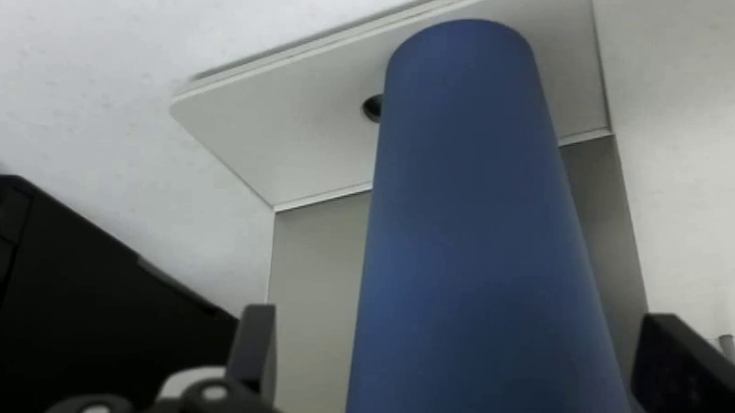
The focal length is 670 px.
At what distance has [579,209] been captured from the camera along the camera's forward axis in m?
0.300

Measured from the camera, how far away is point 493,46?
9.90 inches

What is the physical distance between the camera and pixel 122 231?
0.436 meters

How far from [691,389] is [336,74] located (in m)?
0.189

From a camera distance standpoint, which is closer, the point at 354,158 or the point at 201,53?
the point at 201,53

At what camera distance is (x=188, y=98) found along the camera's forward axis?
0.293 metres

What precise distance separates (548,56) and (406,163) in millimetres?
83

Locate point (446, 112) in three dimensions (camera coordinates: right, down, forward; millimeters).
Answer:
(27, -32, 233)

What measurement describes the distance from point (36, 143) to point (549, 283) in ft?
0.943

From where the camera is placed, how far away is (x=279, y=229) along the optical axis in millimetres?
364

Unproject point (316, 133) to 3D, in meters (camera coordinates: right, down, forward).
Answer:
(-0.024, -0.034, 0.314)

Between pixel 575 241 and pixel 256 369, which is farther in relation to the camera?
pixel 575 241

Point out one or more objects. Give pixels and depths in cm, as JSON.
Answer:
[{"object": "cup", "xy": [477, 245], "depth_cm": 19.9}]

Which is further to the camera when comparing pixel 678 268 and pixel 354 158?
pixel 678 268

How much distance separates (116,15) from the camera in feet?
0.923

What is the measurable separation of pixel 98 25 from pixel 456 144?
0.549ft

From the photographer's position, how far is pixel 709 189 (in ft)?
1.278

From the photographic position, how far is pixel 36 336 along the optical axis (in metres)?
0.369
